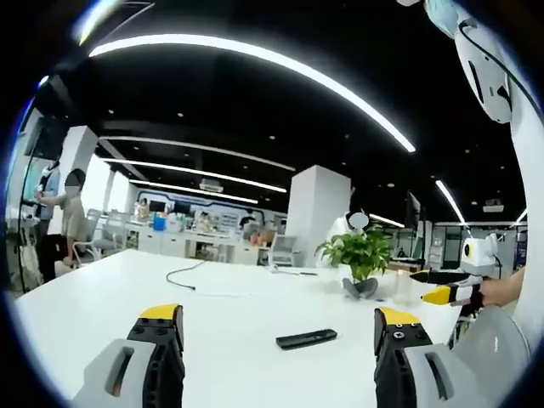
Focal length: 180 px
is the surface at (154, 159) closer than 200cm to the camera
Nope.
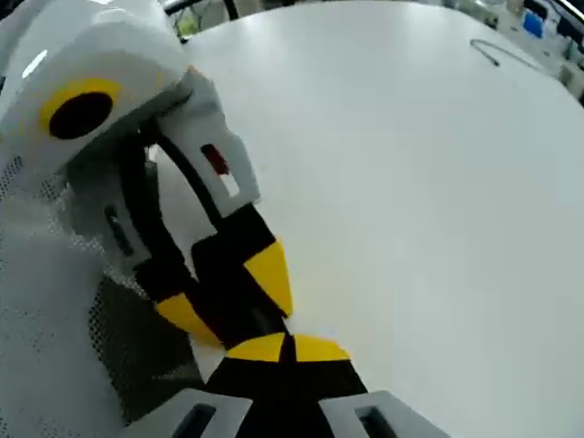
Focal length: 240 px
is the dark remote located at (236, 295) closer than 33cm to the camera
Yep.
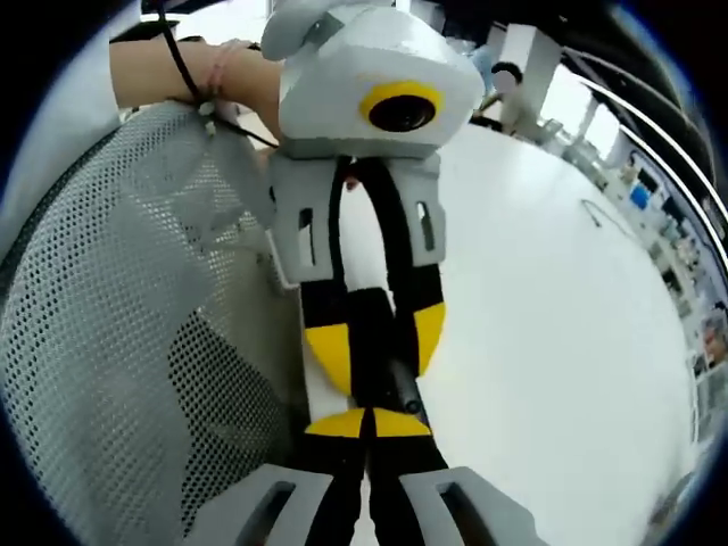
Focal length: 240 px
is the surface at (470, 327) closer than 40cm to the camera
Yep.
